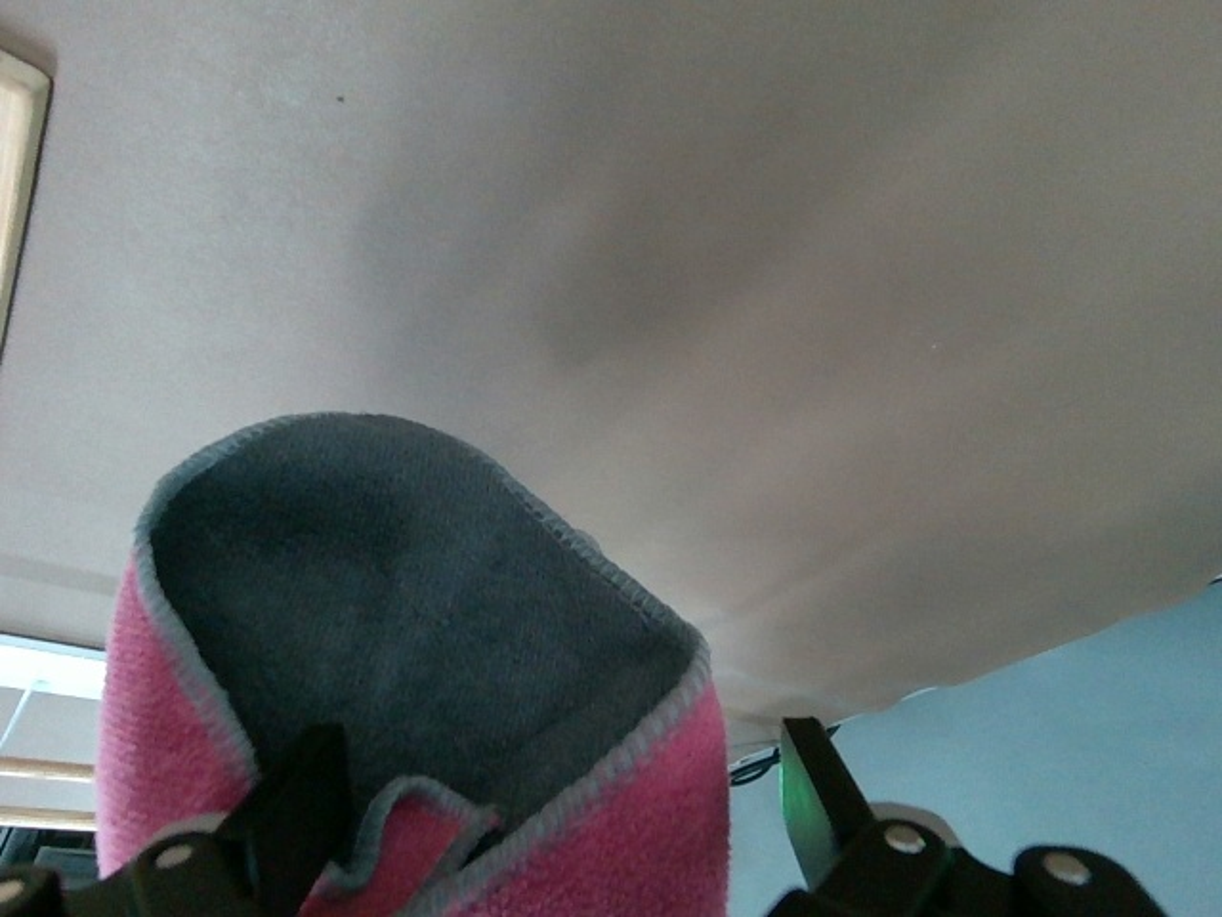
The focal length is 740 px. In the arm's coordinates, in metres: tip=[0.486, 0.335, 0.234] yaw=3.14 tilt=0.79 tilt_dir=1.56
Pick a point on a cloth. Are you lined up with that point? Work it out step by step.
Cloth: at (337, 568)
Going straight down, the gripper lands at: (584, 163)
Gap right in the picture ~ -0.066 m
Gap up in the picture ~ -0.015 m
Picture right, in the arm's axes = (cos(yaw), sin(yaw)) = (cos(3.14), sin(3.14)) = (-1.000, 0.002)
Picture up, in the arm's axes = (-sin(yaw), cos(yaw)) = (-0.002, -1.000)
Move = gap right * picture right + gap up * picture up = -0.066 * (-1.000, 0.002) + (-0.015) * (-0.002, -1.000) = (0.066, 0.015) m
New position = tip + move = (0.486, 0.335) + (0.066, 0.015) = (0.552, 0.350) m
Distance to move = sqrt(0.066**2 + 0.015**2) = 0.068 m
Lined up (within 0.02 m)? 0.068 >= 0.02, so no
